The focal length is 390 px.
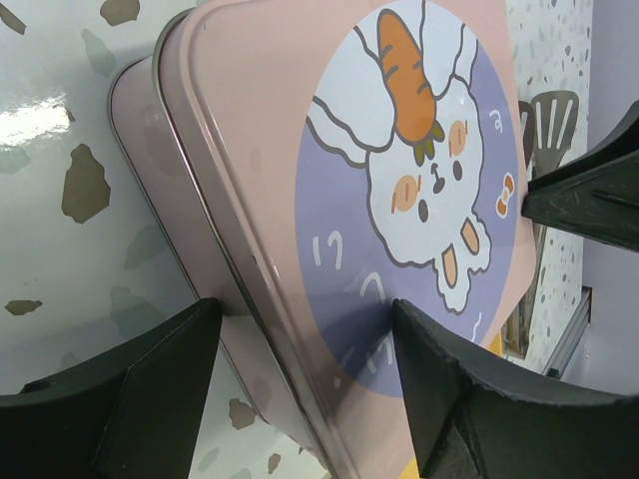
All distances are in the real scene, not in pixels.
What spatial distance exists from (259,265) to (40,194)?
74 millimetres

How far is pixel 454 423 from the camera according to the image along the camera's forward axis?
81 mm

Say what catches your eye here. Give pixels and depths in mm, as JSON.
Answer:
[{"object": "rabbit-and-carrot lid", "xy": [399, 180], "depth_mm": 146}]

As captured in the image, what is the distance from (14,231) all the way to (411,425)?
0.440 ft

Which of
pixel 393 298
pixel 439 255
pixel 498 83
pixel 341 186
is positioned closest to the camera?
pixel 341 186

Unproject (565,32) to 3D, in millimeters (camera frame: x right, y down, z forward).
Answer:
(268, -236, 431)

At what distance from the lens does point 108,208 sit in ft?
0.44

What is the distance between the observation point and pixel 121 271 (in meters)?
0.14

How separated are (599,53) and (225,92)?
61.2cm

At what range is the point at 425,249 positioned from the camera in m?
0.16

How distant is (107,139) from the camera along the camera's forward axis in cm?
13.0

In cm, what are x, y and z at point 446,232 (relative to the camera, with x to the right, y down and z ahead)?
(5.3, -0.5, 17.1)

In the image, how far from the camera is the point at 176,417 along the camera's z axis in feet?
0.34

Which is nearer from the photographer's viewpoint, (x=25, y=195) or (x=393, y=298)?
(x=25, y=195)

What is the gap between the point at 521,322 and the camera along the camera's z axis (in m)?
0.40

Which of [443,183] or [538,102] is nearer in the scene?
[443,183]

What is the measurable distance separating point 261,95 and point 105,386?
0.253ft

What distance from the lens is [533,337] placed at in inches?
19.88
